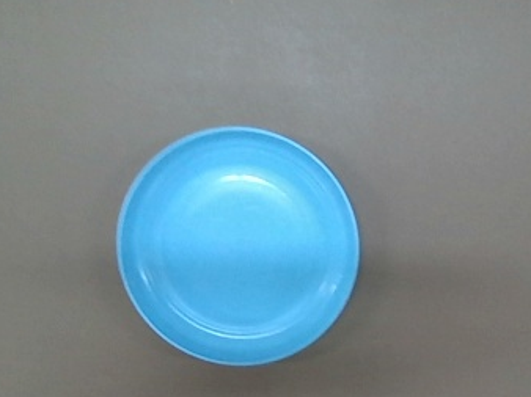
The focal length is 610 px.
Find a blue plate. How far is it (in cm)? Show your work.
Pixel: (236, 240)
Edge pixels: (118, 246), (358, 246)
Apparent size = 358 − 118 = 240 px
True size ≈ 19.6 cm
Depth = focal length × true size / apparent size = 610 × 19.6 / 240 = 49.8 cm
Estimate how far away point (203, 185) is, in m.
0.499
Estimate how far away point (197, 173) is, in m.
0.496
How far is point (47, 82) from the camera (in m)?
0.489
